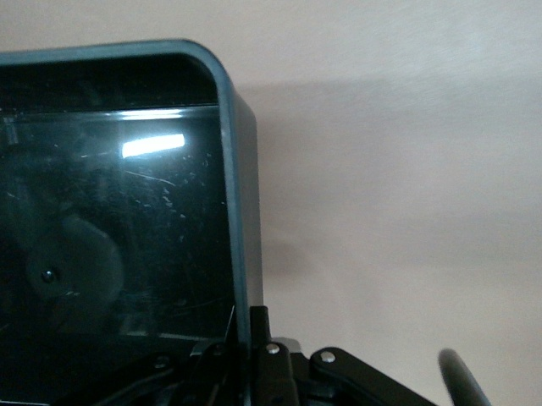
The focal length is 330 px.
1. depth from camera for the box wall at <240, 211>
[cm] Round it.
About 10 cm.
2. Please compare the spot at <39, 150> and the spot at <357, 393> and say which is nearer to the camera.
The spot at <357, 393>.
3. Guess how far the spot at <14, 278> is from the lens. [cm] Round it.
About 22 cm.
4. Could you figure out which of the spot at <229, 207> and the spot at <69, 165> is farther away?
The spot at <69, 165>.
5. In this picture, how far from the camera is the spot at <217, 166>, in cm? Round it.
About 19 cm.
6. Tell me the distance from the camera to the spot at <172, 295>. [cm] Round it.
About 22 cm.
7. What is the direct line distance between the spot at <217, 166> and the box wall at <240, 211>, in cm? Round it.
About 10 cm.
